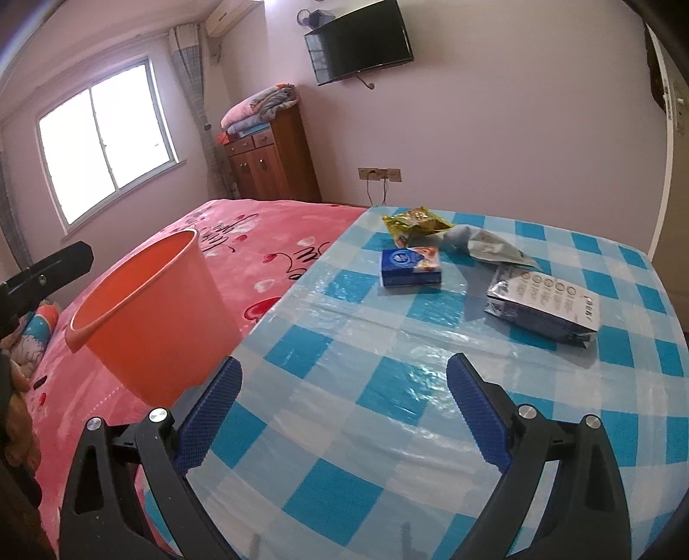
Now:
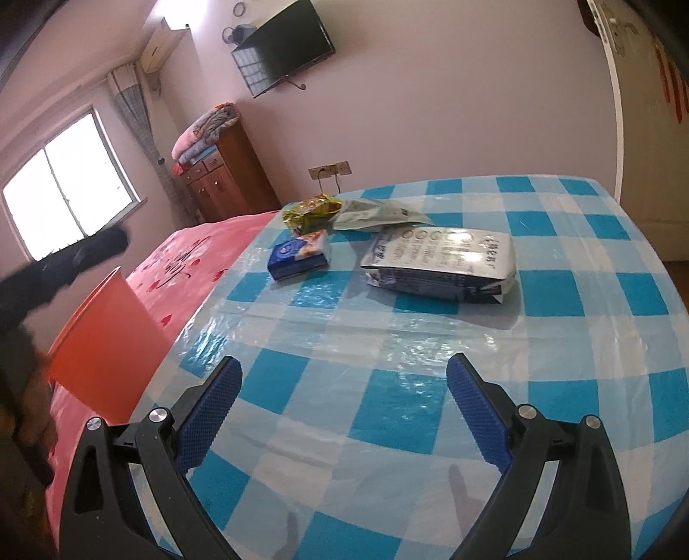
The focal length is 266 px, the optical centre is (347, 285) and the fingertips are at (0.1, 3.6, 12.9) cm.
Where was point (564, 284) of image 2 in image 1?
[623, 340]
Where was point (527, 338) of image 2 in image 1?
[600, 377]
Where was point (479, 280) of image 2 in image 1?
[580, 328]
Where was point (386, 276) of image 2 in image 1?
[508, 309]
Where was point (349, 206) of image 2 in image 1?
[476, 235]
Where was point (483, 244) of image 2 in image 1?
[583, 299]
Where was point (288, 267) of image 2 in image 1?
[404, 277]
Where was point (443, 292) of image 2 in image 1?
[551, 332]
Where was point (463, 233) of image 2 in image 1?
[568, 286]
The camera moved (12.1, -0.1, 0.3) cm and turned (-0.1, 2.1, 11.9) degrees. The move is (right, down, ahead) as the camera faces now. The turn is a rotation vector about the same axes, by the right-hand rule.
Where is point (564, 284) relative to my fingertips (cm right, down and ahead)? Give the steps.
Same point in image 1: (623, 340)
Lens distortion: too large to triangulate
Depth: about 17.7 cm
Right of the camera: about 19.3 cm
Down from the camera: about -0.1 cm
Offset = (right, down, depth) - fingertips = (19.3, -0.1, 17.7) - (0.1, 3.6, 12.9) = (19.2, -3.7, 4.8) cm
Between the fingers? no
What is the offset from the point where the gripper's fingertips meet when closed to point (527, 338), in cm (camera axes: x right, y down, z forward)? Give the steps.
Same point in image 1: (600, 377)
Lens distortion: too large to triangulate
Depth: about 16.0 cm
Right of the camera: about 13.3 cm
Down from the camera: about 3.9 cm
Offset = (right, down, depth) - fingertips = (13.3, 3.9, 16.0) - (0.1, 3.6, 12.9) = (13.2, 0.3, 3.1) cm
Between the fingers? no
